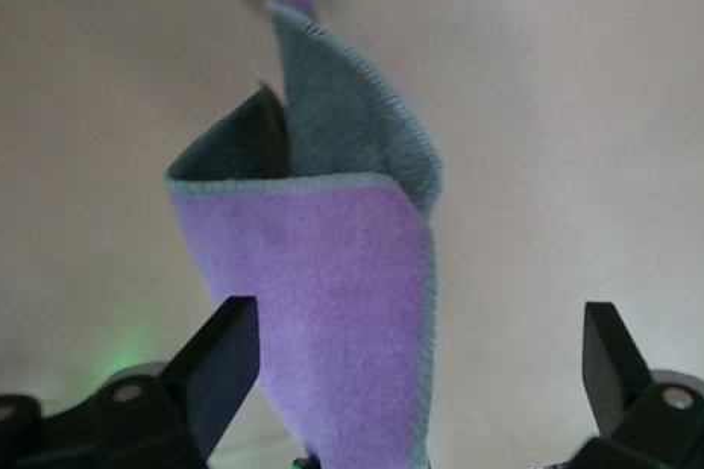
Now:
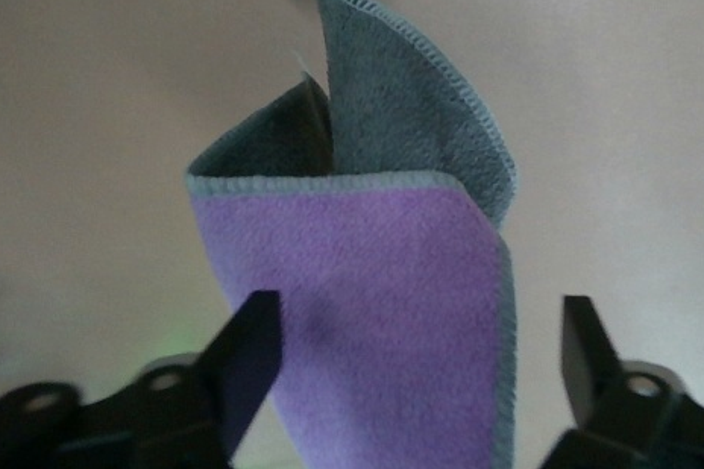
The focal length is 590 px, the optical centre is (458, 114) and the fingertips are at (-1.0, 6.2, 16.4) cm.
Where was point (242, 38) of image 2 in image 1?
[209, 45]
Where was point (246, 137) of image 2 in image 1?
[213, 143]
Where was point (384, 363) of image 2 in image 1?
[335, 324]
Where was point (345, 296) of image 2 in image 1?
[304, 274]
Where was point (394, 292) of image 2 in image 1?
[342, 269]
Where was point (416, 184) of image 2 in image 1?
[359, 183]
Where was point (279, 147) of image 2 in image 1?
[242, 150]
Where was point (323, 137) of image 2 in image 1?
[279, 137]
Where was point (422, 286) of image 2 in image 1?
[364, 264]
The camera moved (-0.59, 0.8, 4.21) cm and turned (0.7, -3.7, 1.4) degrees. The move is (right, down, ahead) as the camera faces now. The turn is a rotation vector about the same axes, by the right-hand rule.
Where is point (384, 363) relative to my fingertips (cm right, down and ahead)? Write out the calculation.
Match in image 1: (335, 324)
Lens distortion: small
Corrected for the turn = (335, 324) rotated by (-0.7, 3.7, -1.4) degrees = (379, 332)
Shift in y = 332 - 363 = -31 px
Pixels from centre = 332 - 114 = 218 px
Depth = (focal length · move down - pixels from centre · move ahead) / shift = (590 · 0.8 - 218 · 4.21) / (-31) = (472 - 917.78) / (-31) = -445.78 / (-31) = 14.4 cm
Right of the camera = (x - centre x) · depth / focal length = (384 - 458) · 14.4 / 590 = -1.8 cm
Down from the camera = (y - centre y) · depth / focal length = (363 - 114) · 14.4 / 590 = 6.1 cm
Offset = (right, down, depth) - fingertips = (-1.8, 6.1, 14.4) - (-1.0, 6.2, 16.4) = (-0.8, -0.1, -2.0) cm
Between the fingers? yes
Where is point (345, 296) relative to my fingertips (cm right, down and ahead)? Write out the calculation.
Match in image 1: (304, 274)
Lens distortion: small, but the point shifts too little to triangulate reliably
Estimated depth ≈ 15.4 cm
Right of the camera = (x - centre x) · depth / focal length = (345 - 458) · 15.4 / 590 = -2.9 cm
Down from the camera = (y - centre y) · depth / focal length = (296 - 114) · 15.4 / 590 = 4.8 cm
Offset = (right, down, depth) - fingertips = (-2.9, 4.8, 15.4) - (-1.0, 6.2, 16.4) = (-1.9, -1.4, -1.0) cm
Between the fingers? maybe
